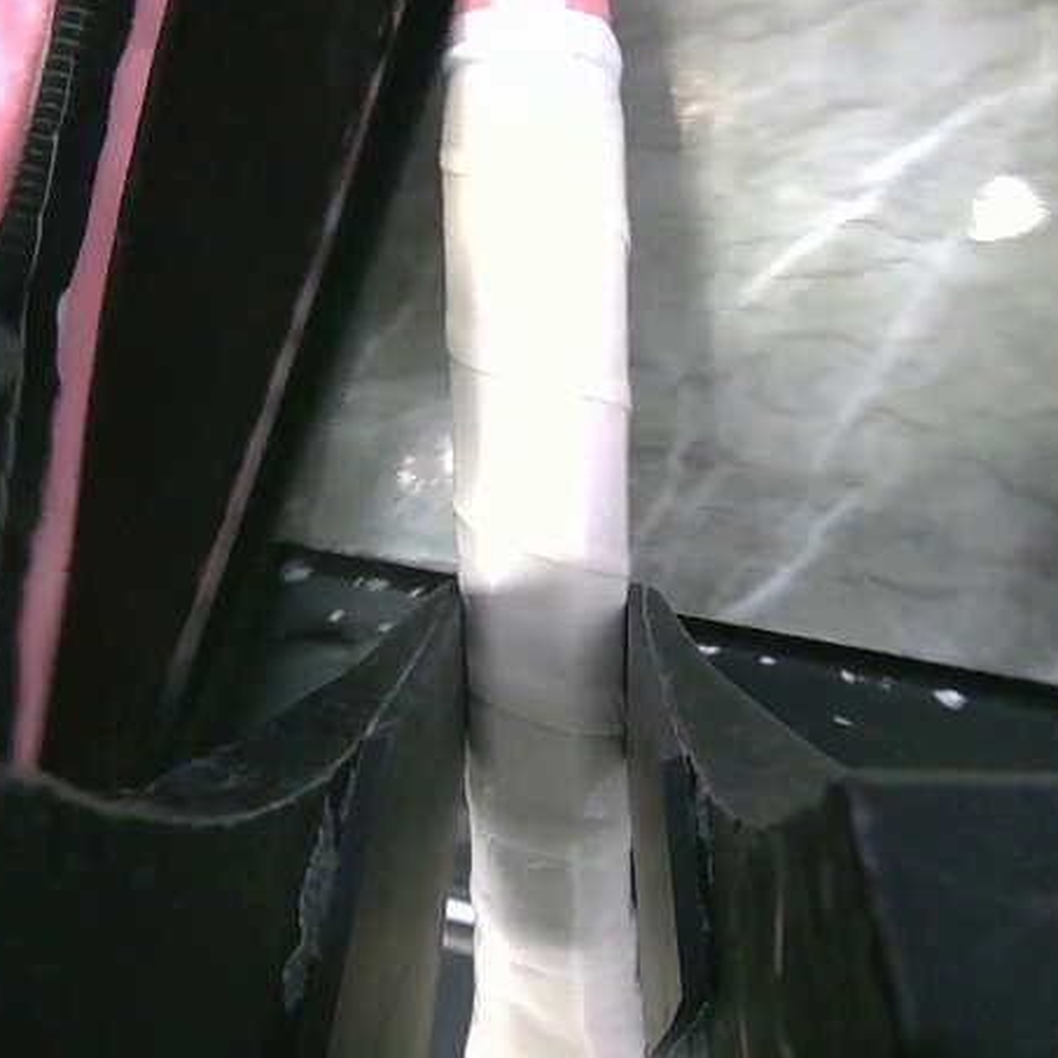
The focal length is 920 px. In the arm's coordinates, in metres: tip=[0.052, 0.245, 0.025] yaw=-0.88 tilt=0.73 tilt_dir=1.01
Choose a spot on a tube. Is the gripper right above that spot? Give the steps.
Tube: at (531, 148)
Where the gripper would land: (551, 607)
Offset right in the image ~ 0.004 m
Offset up in the image ~ 0.067 m
Image right, in the arm's axes = (cos(yaw), sin(yaw)) = (cos(-0.88), sin(-0.88)) = (0.637, -0.771)
Image up, in the arm's axes = (-sin(yaw), cos(yaw)) = (0.771, 0.637)
Move = offset right * image right + offset up * image up = 0.004 * (0.637, -0.771) + 0.067 * (0.771, 0.637) = (0.054, 0.040) m
Goal = tip + move = (0.052, 0.245) + (0.054, 0.040) = (0.106, 0.285) m
Distance to move = sqrt(0.054**2 + 0.040**2) = 0.067 m
Lined up (within 0.02 m)? 0.067 >= 0.02, so no
